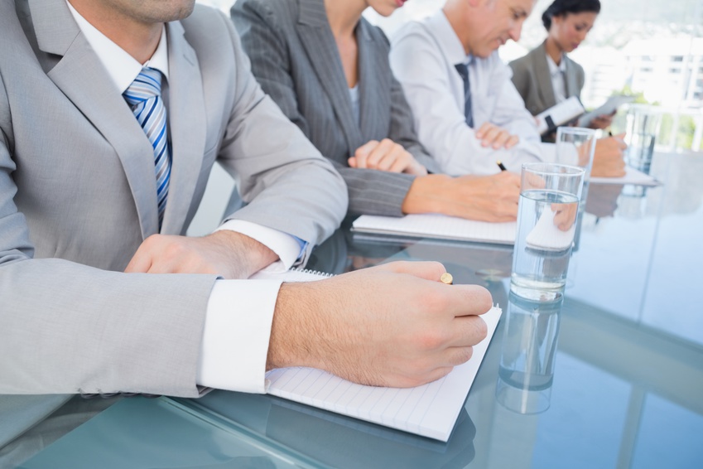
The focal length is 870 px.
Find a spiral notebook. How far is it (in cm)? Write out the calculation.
Pixel: (381, 400)
Endpoints: (268, 372), (464, 400)
Span in the image = √((464 − 268)² + (400 − 372)²) = 198 px
Real span ≈ 15.6 cm
Depth = focal length × real span / span in the image = 870 × 15.6 / 198 = 68.5 cm
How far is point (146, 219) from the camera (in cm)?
97.6
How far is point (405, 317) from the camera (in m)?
0.690
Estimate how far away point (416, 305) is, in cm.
69.1
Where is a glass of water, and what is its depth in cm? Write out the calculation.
Pixel: (545, 229)
Endpoints: (535, 300), (555, 164)
Span in the image = √((555 − 535)² + (300 − 164)²) = 137 px
Real span ≈ 13.8 cm
Depth = focal length × real span / span in the image = 870 × 13.8 / 137 = 87.6 cm
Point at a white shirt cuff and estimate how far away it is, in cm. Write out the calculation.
Pixel: (238, 335)
Endpoints: (226, 389), (249, 280)
Span in the image = √((249 − 226)² + (389 − 280)²) = 111 px
Real span ≈ 9.0 cm
Depth = focal length × real span / span in the image = 870 × 9.0 / 111 = 70.5 cm
